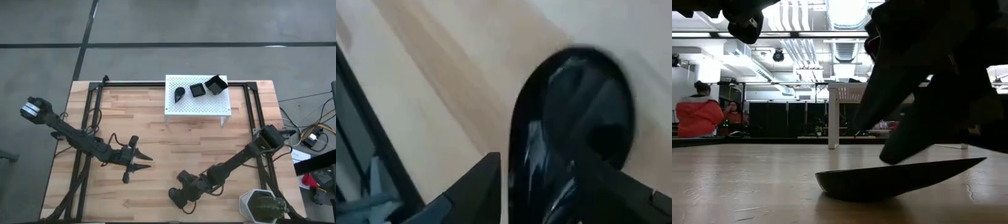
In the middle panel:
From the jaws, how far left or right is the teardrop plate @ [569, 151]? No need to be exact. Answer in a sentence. For the fingers to line up with the teardrop plate @ [569, 151], the hand should shift 0.01 m right.
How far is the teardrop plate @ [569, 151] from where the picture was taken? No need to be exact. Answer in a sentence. In this image, the depth of the teardrop plate @ [569, 151] is roughly 0.12 m.
